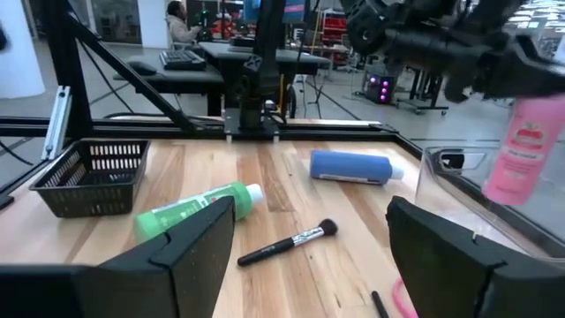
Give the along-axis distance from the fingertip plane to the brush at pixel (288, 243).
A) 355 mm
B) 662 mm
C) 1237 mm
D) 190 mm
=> D) 190 mm
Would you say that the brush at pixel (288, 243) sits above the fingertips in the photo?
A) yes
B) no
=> B) no
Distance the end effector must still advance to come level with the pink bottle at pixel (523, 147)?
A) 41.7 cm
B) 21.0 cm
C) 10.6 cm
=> B) 21.0 cm
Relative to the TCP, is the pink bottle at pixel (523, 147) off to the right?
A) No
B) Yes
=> B) Yes
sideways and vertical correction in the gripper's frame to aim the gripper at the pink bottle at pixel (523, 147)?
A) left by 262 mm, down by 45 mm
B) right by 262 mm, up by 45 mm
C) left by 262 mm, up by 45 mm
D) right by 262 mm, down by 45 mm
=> D) right by 262 mm, down by 45 mm
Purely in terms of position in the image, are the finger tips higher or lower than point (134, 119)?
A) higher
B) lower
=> B) lower
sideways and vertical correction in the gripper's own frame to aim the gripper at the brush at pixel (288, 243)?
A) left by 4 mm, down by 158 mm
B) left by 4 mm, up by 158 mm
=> A) left by 4 mm, down by 158 mm
